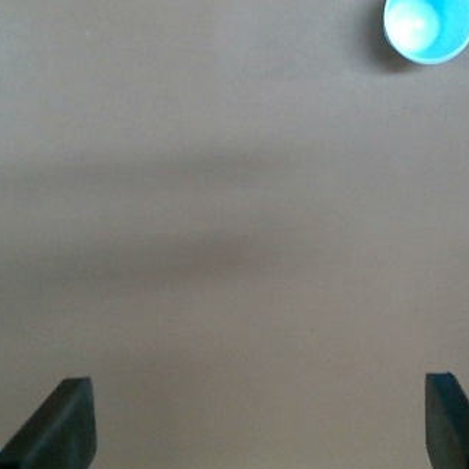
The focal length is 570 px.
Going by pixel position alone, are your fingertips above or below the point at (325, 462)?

above

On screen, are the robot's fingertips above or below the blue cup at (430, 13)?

below

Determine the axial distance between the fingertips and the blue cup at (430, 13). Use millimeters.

387

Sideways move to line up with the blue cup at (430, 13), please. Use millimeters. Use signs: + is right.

138

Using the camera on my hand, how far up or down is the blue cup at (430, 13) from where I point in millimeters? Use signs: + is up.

170

